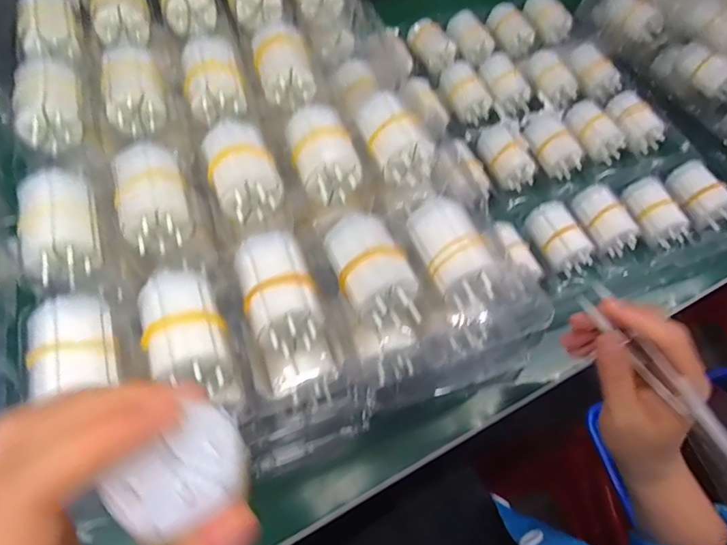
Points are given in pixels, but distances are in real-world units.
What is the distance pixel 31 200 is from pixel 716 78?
61.6cm

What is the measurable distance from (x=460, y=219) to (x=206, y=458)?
191 millimetres

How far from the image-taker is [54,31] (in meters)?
0.367

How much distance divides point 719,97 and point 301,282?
0.508 m

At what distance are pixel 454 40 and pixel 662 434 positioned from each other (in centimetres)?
47.9

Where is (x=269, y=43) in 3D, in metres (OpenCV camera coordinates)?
(-0.067, -0.165, 0.355)

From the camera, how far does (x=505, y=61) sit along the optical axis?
0.529m

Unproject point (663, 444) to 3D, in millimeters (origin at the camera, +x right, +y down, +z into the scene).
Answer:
(188, 107, 297)

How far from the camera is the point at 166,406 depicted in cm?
14.9

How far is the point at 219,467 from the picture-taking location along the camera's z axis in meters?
0.148

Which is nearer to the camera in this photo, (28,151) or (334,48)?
(28,151)

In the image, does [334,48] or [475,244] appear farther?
[334,48]

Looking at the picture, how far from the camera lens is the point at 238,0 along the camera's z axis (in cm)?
39.1

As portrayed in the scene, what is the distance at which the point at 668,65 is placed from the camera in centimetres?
53.5

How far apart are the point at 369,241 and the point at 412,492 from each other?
30.1 centimetres

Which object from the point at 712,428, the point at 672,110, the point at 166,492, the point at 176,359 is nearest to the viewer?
the point at 166,492

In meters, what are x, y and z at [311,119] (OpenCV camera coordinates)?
(-0.034, -0.100, 0.321)

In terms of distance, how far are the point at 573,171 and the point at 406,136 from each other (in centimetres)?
26.2

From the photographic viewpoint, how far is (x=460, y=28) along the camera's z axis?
0.578 meters

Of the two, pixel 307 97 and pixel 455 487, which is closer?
pixel 307 97

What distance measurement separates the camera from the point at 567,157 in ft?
1.558

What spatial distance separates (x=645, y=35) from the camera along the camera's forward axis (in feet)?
1.767

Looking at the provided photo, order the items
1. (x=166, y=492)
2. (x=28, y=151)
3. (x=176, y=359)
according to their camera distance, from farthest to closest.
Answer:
(x=28, y=151) > (x=176, y=359) > (x=166, y=492)
